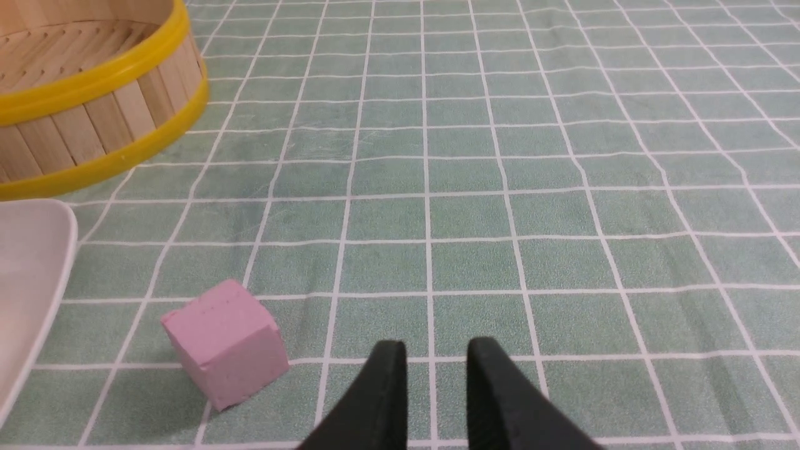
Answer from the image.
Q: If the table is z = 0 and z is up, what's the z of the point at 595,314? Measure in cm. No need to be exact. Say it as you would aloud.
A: Zero centimetres
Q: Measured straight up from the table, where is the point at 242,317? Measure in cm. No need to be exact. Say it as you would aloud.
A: Three centimetres
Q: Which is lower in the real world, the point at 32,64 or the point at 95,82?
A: The point at 32,64
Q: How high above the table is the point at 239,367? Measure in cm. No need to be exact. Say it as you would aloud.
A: Two centimetres
